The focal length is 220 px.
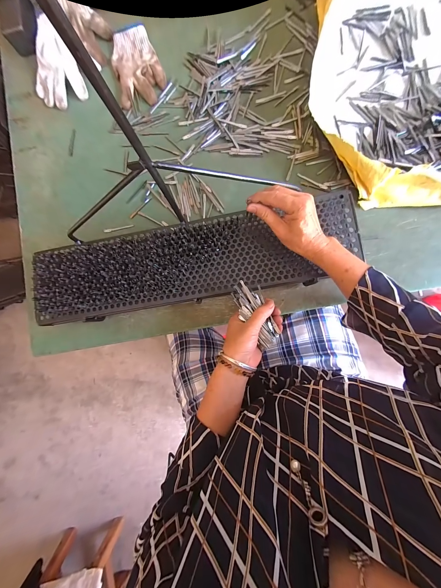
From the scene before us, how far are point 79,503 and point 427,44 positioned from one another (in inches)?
83.87

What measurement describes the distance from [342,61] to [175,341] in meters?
0.733

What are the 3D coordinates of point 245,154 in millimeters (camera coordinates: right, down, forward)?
(55, -302, 467)

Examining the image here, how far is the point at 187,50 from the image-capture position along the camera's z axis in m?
0.500

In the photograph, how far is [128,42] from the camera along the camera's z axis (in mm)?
503

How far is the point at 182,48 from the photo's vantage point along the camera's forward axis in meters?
0.504

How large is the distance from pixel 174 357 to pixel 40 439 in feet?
3.977

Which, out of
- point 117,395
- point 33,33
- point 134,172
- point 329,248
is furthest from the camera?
point 117,395

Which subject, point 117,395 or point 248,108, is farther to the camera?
point 117,395

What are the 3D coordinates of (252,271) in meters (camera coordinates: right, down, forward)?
(0.056, -0.040, 0.381)

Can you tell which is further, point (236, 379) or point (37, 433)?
point (37, 433)

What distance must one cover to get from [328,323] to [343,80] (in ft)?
1.700

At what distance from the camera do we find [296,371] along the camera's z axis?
1.333 ft

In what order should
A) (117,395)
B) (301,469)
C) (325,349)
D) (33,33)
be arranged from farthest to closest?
(117,395)
(33,33)
(325,349)
(301,469)

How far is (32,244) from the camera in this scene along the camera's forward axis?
0.509 meters

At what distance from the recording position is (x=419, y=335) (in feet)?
0.861

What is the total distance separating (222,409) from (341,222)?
36.3cm

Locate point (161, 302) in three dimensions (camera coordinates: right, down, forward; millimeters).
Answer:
(-108, 15, 394)

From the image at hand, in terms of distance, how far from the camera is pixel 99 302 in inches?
15.69

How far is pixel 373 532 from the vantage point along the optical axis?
156mm

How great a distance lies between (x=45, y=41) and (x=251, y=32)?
468 millimetres

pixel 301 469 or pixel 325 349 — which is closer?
pixel 301 469

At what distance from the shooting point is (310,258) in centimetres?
32.3
